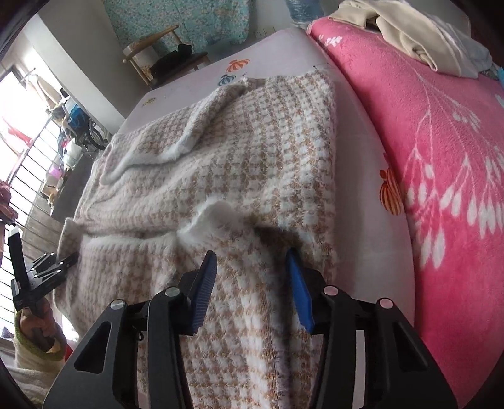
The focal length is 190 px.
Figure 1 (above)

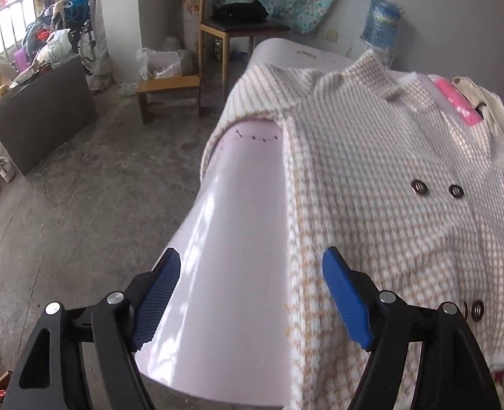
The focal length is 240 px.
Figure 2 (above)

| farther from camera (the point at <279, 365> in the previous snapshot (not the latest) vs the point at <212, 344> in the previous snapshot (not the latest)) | The point at <212, 344> in the previous snapshot (not the latest). |
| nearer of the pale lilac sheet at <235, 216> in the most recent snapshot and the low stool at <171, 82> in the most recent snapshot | The pale lilac sheet. |
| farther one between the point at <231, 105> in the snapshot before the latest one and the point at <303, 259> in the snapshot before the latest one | The point at <231, 105> in the snapshot before the latest one. |
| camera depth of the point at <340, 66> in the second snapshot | 52.6 cm. |
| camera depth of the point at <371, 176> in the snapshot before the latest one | 12.5 cm. |
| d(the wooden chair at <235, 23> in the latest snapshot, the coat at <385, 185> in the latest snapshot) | 116.6 cm. |
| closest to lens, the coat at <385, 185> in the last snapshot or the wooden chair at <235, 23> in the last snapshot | The coat. |
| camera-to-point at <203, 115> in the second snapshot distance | 109.9 cm. |
